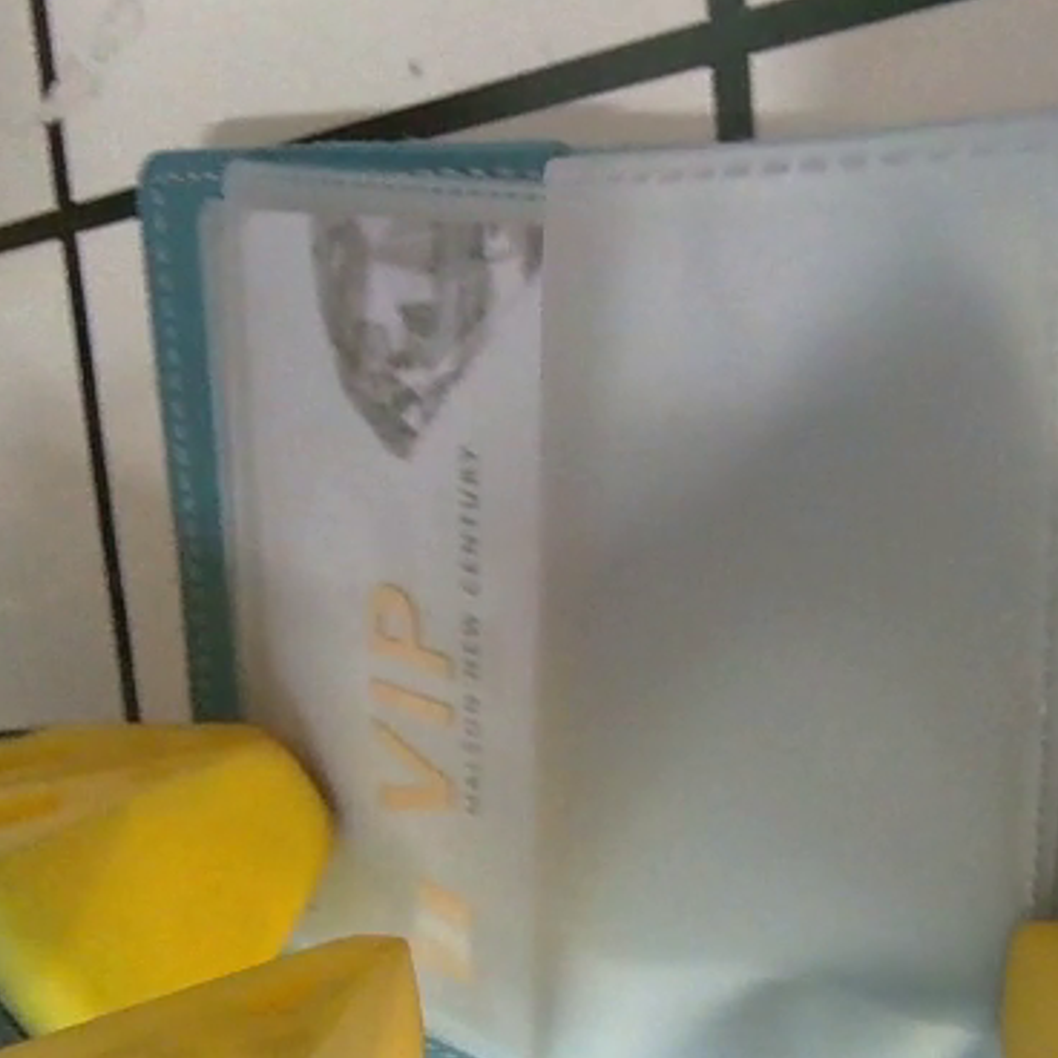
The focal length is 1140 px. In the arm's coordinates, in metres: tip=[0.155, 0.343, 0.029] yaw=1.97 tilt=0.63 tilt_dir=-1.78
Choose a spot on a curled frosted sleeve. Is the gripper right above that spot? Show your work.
Curled frosted sleeve: pixel (800, 596)
Where the gripper would land: (765, 947)
Gap right in the picture ≈ 0.005 m
Gap up in the picture ≈ 0.032 m
Picture right, in the arm's axes = (cos(yaw), sin(yaw)) = (cos(1.97), sin(1.97)) = (-0.389, 0.921)
Picture up, in the arm's axes = (-sin(yaw), cos(yaw)) = (-0.921, -0.389)
Move = gap right × picture right + gap up × picture up = 0.005 × (-0.389, 0.921) + 0.032 × (-0.921, -0.389) = (-0.031, -0.008) m
Goal = tip + move = (0.155, 0.343) + (-0.031, -0.008) = (0.124, 0.335) m
Distance to move = √((-0.031)² + (-0.008)²) = 0.032 m
Lined up (within 0.02 m)? 0.032 ≥ 0.02, so no
